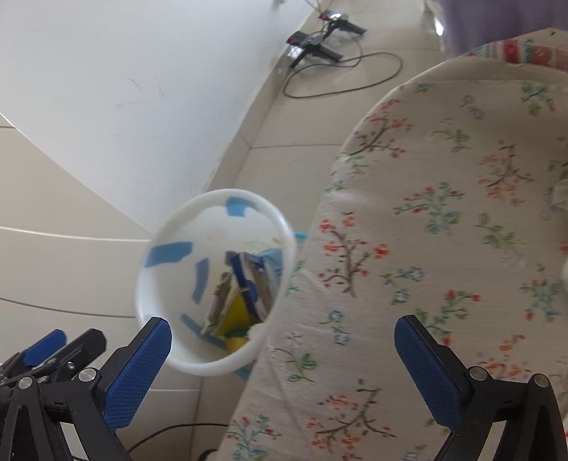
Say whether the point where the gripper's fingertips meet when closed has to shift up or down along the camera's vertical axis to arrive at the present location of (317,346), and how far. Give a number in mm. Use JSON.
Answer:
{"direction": "down", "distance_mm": 34}

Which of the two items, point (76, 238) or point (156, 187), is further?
point (156, 187)

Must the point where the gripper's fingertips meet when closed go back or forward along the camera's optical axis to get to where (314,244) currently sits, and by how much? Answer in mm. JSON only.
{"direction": "forward", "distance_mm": 54}

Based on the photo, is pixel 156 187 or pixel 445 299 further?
pixel 156 187

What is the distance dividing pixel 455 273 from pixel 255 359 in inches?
6.29

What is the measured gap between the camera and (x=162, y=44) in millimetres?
396

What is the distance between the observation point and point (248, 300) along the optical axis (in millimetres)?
282

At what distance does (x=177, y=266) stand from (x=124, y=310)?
0.139m

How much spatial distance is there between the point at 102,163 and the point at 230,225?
0.300 m

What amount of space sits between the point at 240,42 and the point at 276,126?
32.0cm

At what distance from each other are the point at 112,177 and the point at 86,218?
15.6 centimetres

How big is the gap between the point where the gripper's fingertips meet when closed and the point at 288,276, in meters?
0.065

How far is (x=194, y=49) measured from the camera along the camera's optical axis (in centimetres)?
48.3

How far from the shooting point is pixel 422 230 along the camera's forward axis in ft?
0.519

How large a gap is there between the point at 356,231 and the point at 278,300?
0.254 ft

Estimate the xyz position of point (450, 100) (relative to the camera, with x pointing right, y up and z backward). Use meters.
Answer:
(0.138, 0.115, -0.154)

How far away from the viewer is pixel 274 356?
6.26 inches

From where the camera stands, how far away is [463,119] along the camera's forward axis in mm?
155

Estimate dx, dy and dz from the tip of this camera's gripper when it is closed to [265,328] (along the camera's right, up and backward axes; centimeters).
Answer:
(-1.6, -3.1, -5.1)

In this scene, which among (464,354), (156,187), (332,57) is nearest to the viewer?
(464,354)

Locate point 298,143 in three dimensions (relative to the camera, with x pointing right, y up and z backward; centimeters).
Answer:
(3.7, 27.6, -69.4)

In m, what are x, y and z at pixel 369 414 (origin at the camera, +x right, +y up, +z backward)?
(0.052, -0.109, -0.123)

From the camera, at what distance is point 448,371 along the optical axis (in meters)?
0.062

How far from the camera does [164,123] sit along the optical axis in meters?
0.470

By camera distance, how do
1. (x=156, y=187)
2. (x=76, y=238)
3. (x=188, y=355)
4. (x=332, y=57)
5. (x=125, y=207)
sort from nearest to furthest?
(x=188, y=355) < (x=76, y=238) < (x=125, y=207) < (x=156, y=187) < (x=332, y=57)

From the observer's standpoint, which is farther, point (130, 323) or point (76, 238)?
point (130, 323)

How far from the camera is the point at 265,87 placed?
77.1cm
